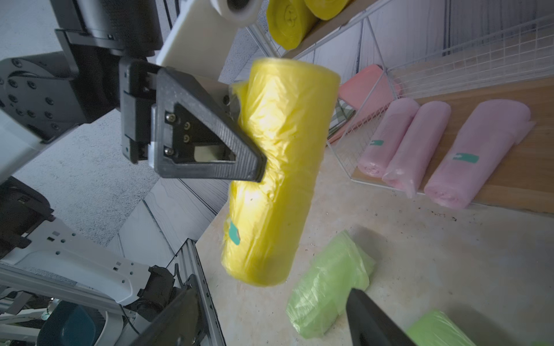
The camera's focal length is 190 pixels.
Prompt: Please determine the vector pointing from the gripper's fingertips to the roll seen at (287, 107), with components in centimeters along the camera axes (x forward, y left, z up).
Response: (0.1, -0.6, 8.6)

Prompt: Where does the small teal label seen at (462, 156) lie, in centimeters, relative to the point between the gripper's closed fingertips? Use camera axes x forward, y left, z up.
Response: (12.5, -21.4, 8.0)

